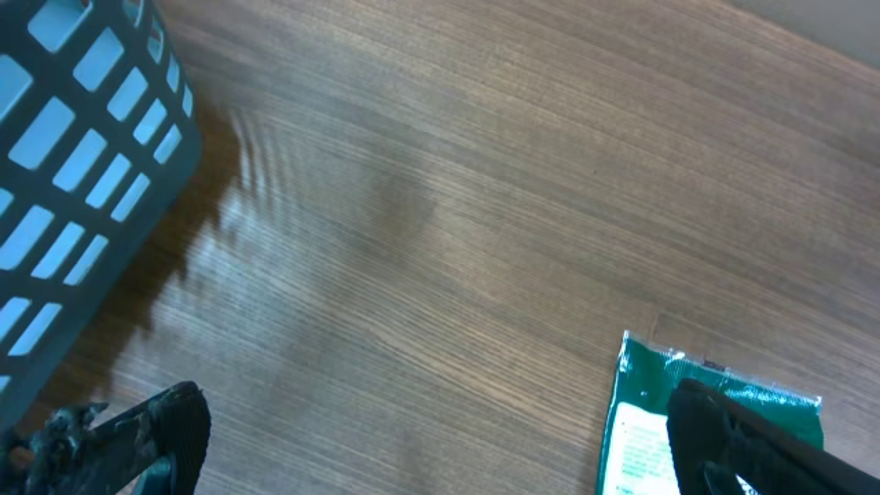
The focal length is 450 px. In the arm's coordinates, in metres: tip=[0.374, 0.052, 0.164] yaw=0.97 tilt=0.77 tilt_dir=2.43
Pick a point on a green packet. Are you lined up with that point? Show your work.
Green packet: at (637, 472)
Going straight down, the gripper lands at: (408, 395)
Gap right in the image ≈ 0.132 m
Gap up in the image ≈ -0.043 m
Image right, in the arm's axes = (cos(yaw), sin(yaw)) = (cos(0.97), sin(0.97)) = (0.565, 0.825)
Image up, in the arm's axes = (-sin(yaw), cos(yaw)) = (-0.825, 0.565)
Move = gap right · image right + gap up · image up = 0.132 · (0.565, 0.825) + (-0.043) · (-0.825, 0.565) = (0.110, 0.085) m
New position = tip + move = (0.374, 0.052) + (0.110, 0.085) = (0.484, 0.137) m
Length of the move = √(0.110² + 0.085²) = 0.139 m
Lined up (within 0.02 m)? 0.139 ≥ 0.02, so no
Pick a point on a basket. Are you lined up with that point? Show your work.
Basket: at (99, 132)
Going straight down, the gripper lands at: (408, 395)
Gap right in the image ≈ -0.136 m
Gap up in the image ≈ 0.105 m
Image right, in the arm's axes = (cos(yaw), sin(yaw)) = (cos(0.97), sin(0.97)) = (0.565, 0.825)
Image up, in the arm's axes = (-sin(yaw), cos(yaw)) = (-0.825, 0.565)
Move = gap right · image right + gap up · image up = -0.136 · (0.565, 0.825) + 0.105 · (-0.825, 0.565) = (-0.163, -0.053) m
New position = tip + move = (0.374, 0.052) + (-0.163, -0.053) = (0.211, -0.001) m
Length of the move = √((-0.163)² + (-0.053)²) = 0.171 m
Lined up (within 0.02 m)? 0.171 ≥ 0.02, so no
